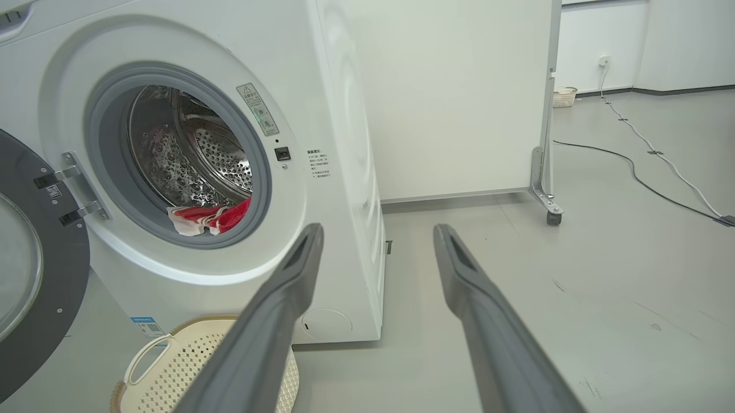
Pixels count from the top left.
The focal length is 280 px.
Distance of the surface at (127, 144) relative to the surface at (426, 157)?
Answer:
83.1cm
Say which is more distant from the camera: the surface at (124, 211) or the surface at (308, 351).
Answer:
The surface at (308, 351)
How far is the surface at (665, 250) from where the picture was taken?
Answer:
73.1cm
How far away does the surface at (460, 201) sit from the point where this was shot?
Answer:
119.9cm
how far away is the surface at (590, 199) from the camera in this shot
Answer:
102.9cm
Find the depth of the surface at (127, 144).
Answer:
52.2cm
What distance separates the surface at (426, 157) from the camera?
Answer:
100.6cm
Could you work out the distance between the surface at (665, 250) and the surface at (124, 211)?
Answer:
128.8cm
